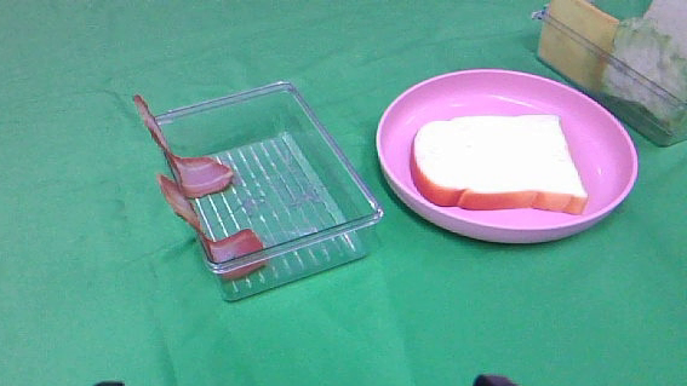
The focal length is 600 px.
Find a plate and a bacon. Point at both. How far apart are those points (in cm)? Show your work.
Plate: at (602, 148), depth ≈ 51.8 cm
Bacon: at (204, 176), depth ≈ 53.1 cm
Gap across the image ≈ 34.6 cm
Depth gap = 53.1 - 51.8 = 1.3 cm
Straight-line distance = √(gap across the image² + depth gap²) = √(34.6² + 1.3²) = 34.6 cm
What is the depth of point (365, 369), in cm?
40.4
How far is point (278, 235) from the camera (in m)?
0.485
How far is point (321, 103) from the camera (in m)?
0.605
